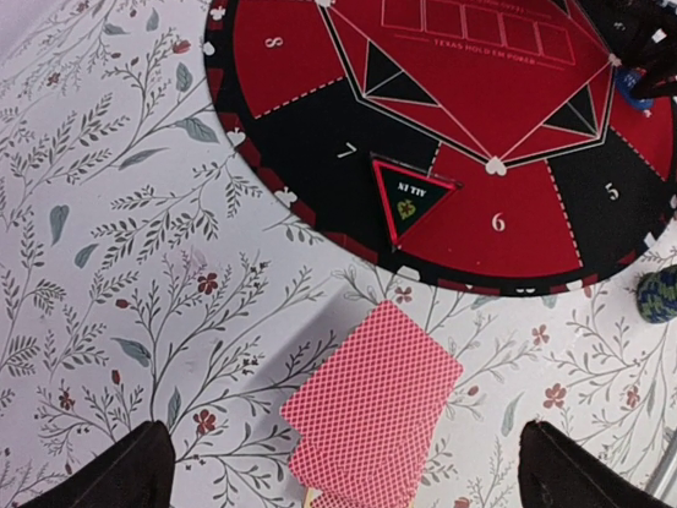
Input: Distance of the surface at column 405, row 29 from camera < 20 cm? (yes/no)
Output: no
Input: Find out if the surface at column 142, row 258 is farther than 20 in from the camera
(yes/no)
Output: no
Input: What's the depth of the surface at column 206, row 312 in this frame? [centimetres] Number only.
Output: 25.9
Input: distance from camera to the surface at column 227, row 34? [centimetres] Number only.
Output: 30.5
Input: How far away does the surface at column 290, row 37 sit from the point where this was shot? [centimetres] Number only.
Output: 30.6
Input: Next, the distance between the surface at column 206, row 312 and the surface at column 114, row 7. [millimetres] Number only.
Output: 307
